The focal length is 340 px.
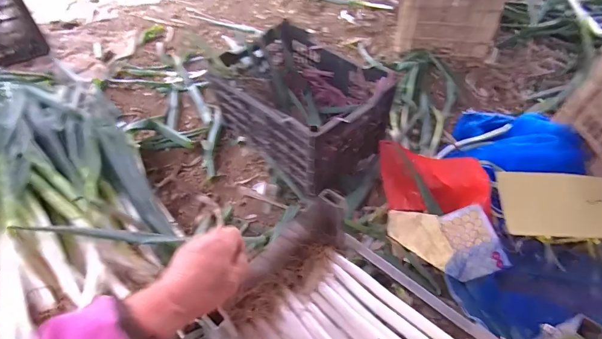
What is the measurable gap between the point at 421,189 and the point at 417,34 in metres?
0.709

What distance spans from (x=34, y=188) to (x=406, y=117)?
1076mm

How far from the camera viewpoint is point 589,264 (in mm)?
835

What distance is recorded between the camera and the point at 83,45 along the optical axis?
150.4 centimetres

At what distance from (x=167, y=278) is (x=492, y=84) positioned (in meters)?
1.312

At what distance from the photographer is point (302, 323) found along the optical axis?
58.0 cm

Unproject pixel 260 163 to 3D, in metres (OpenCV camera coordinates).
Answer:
(-0.128, -0.018, 1.078)

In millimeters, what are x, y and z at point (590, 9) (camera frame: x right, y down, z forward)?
(1184, -655, 1435)

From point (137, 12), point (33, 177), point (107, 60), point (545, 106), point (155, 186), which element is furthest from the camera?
point (137, 12)

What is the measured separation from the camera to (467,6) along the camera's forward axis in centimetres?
120.5

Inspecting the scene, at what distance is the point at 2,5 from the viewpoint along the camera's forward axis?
4.326 feet

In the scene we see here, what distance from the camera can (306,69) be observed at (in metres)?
1.151

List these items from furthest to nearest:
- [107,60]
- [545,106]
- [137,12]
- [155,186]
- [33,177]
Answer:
[137,12] > [107,60] > [545,106] > [155,186] > [33,177]

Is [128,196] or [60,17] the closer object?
[128,196]

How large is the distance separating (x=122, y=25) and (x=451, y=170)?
5.242 ft

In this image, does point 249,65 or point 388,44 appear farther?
point 388,44

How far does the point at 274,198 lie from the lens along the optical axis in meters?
0.972

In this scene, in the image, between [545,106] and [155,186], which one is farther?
[545,106]

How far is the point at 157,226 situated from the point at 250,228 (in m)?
0.240

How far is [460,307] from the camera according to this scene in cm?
75.0

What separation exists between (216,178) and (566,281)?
91.7 centimetres

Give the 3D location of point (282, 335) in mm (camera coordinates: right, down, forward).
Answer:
(-30, 280, 570)

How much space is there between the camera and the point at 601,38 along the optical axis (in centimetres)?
130.6
